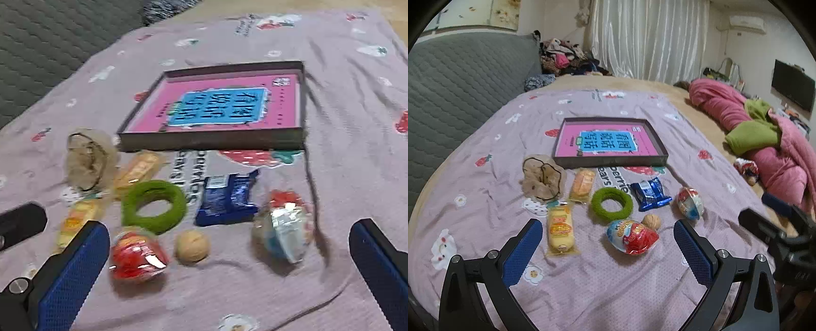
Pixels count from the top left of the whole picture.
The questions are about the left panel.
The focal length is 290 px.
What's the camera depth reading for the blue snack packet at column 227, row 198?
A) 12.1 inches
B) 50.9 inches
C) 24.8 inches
A)
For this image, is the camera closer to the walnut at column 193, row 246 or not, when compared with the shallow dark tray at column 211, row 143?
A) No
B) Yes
B)
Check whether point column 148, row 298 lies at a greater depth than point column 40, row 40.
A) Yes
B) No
B)
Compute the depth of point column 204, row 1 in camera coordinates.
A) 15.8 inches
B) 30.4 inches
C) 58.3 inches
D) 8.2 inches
C)
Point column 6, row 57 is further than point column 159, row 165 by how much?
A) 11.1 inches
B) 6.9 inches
A)
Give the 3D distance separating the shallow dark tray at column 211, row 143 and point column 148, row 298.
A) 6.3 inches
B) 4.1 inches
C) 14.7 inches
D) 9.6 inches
D)
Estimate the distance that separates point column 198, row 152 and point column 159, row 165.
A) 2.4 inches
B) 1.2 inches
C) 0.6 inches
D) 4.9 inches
A)
